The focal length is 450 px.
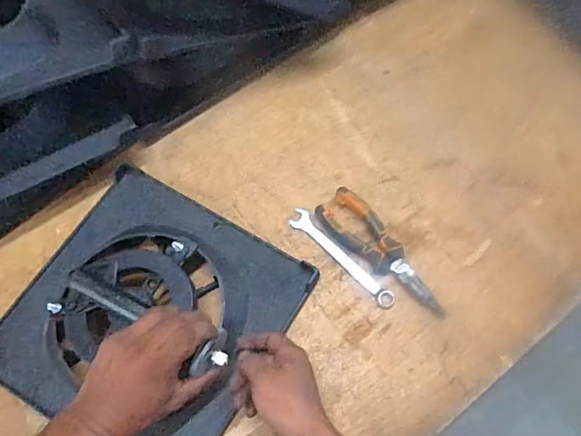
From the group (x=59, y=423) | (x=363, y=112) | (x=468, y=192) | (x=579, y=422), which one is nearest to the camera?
(x=59, y=423)

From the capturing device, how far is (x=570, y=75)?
68.0 cm

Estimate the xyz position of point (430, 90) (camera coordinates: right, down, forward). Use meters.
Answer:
(0.211, -0.189, 0.674)

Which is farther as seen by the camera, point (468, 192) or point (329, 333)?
point (468, 192)

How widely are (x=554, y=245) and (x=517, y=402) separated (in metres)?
0.833

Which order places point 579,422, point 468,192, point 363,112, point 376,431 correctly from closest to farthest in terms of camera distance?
point 376,431, point 468,192, point 363,112, point 579,422

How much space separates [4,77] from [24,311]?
0.854 ft

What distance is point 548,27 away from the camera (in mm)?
728

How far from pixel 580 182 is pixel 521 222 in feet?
0.350

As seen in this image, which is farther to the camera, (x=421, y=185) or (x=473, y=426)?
(x=473, y=426)

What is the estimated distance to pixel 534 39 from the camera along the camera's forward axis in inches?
28.27

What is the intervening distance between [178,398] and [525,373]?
3.629 feet

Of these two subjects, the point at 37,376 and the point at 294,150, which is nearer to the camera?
the point at 37,376

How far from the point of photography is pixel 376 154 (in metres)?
0.640

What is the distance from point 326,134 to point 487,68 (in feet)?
0.898

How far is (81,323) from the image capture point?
50.7 centimetres

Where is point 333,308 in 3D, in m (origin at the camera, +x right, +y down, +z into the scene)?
(0.054, 0.112, 0.550)

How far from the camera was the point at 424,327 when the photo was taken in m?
0.531

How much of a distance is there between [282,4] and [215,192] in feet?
0.889

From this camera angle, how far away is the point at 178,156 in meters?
0.657

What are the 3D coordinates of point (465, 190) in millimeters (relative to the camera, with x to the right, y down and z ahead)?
(241, -39, 604)

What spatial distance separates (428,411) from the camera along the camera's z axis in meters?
0.492

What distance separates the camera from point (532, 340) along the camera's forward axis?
1.714ft
